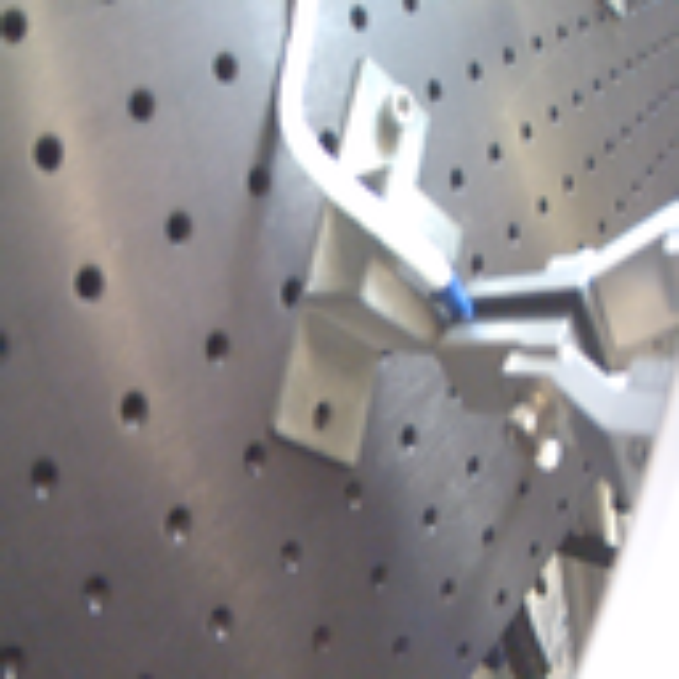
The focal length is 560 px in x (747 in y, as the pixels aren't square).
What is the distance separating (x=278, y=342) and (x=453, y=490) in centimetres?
8.1

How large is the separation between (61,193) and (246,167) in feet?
0.160

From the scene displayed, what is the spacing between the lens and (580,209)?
24.3 cm

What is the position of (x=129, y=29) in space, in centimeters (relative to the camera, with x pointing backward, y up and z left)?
(-12.1, 5.8, 5.2)

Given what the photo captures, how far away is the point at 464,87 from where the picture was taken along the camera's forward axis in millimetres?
192

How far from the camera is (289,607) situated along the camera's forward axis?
6.01 inches

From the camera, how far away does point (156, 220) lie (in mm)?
128

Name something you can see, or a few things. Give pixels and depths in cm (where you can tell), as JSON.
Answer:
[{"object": "metal bracket fixture", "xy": [347, 336], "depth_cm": 15.9}, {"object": "blue band", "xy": [464, 305]}]

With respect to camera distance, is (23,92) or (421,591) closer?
(23,92)

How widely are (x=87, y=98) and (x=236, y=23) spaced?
44 mm

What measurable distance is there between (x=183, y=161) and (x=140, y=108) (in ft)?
0.072

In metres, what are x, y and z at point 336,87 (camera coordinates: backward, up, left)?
(-0.159, 0.057, 0.002)

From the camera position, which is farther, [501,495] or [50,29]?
[501,495]

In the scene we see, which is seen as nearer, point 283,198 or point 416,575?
point 283,198

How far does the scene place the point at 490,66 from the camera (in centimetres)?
20.2

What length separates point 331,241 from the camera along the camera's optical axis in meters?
0.152

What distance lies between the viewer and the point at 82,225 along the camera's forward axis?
11.7cm

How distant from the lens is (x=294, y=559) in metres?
0.156
